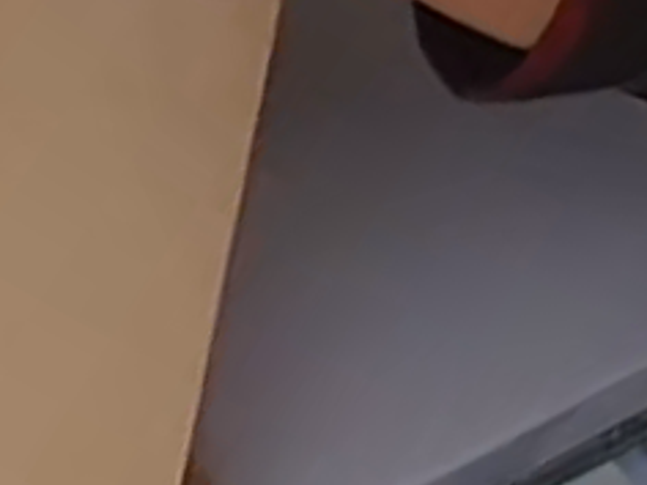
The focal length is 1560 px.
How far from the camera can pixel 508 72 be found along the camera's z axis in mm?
352

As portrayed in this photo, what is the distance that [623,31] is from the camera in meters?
0.336

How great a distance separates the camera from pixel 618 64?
0.347m

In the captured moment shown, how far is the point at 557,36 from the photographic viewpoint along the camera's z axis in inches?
13.30

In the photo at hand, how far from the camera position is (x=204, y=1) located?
309 millimetres

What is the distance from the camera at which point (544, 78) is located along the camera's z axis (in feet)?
1.154
